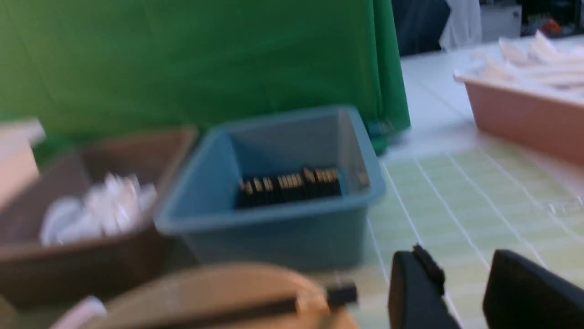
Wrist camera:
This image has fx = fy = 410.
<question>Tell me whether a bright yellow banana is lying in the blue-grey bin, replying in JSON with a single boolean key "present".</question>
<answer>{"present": false}</answer>
<question>Tell me the distance from the viewpoint to the spot at 543,135. Reply in plain English.</question>
<answer>Roughly 535 mm.</answer>
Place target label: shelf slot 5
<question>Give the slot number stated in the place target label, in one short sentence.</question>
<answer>The place target is slot 5.</answer>
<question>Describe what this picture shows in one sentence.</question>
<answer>A blurry close-up of a tabletop shows a blue-grey bin holding a dark object, a brown bin with whitish items, a round tan object in front, and a green cloth behind, with dark gripper fingers at the bottom edge.</answer>
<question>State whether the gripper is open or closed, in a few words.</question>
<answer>It looks open.</answer>
<question>Camera distance of the point at 524,109? Reply in plain English.</question>
<answer>The camera is 547 mm from the point at 524,109.</answer>
